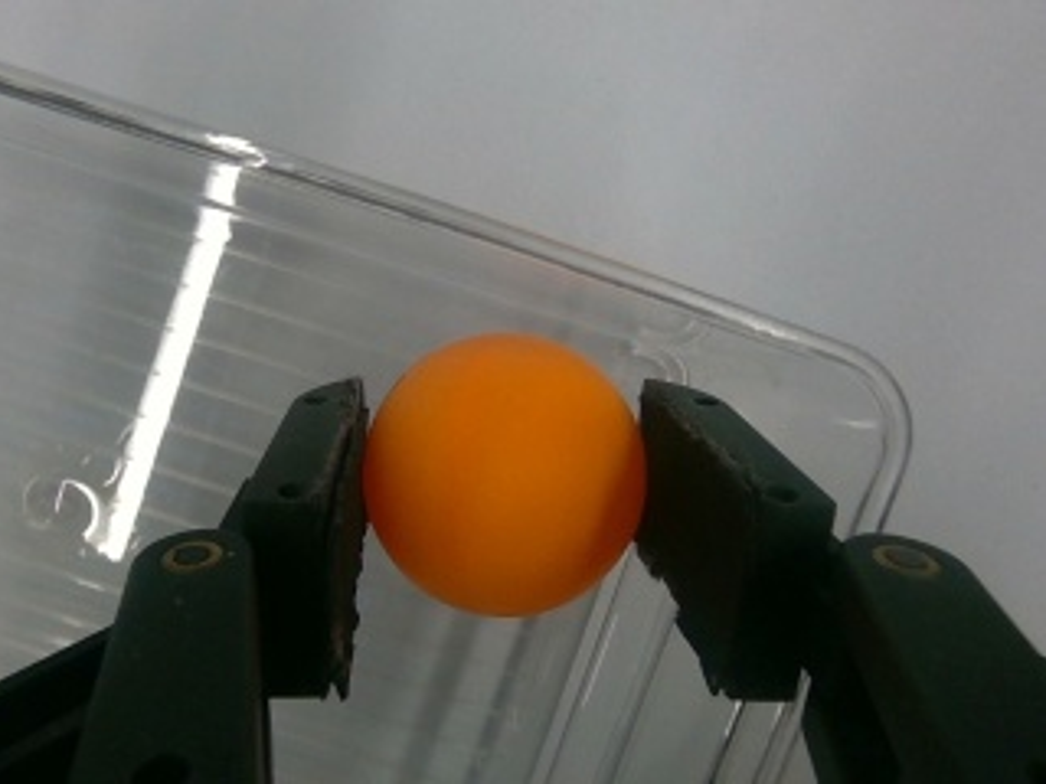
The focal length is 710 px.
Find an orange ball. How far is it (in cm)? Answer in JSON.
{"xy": [505, 445], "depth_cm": 7.5}
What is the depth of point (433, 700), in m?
0.170
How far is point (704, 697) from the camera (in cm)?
17.0
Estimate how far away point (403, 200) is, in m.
0.158
